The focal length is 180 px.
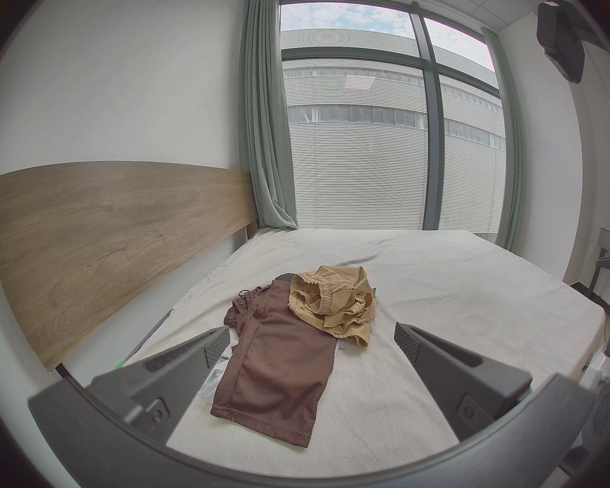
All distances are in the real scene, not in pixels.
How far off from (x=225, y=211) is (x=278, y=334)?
81.0 cm

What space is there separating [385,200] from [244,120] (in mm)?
1360

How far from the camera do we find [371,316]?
0.45 m

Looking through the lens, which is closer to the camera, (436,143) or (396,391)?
(396,391)

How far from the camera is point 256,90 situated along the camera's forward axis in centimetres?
106.3

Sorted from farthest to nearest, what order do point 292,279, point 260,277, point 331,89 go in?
point 331,89, point 260,277, point 292,279

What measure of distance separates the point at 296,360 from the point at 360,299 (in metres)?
0.26

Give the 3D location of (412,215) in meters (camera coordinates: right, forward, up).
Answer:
(1.004, 1.492, 0.266)

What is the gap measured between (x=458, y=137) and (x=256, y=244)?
196.3 cm

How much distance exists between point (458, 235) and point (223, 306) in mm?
1719

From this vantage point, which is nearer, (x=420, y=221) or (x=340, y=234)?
(x=340, y=234)

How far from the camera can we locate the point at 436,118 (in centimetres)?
112.1

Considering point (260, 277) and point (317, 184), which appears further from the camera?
point (317, 184)

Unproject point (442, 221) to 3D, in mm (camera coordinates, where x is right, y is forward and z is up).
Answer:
(1284, 1391, 203)

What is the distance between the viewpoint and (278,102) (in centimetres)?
110.6

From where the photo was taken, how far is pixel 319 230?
1.41 metres

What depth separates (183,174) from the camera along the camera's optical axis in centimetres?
61.9

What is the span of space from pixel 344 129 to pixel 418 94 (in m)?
0.86

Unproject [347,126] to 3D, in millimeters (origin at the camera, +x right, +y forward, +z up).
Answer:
(351, 1277, 976)

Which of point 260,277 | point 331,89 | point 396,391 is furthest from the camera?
point 331,89

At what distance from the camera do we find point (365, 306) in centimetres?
47.3

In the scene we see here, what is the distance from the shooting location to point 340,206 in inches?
58.23

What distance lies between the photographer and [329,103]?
1.22 m
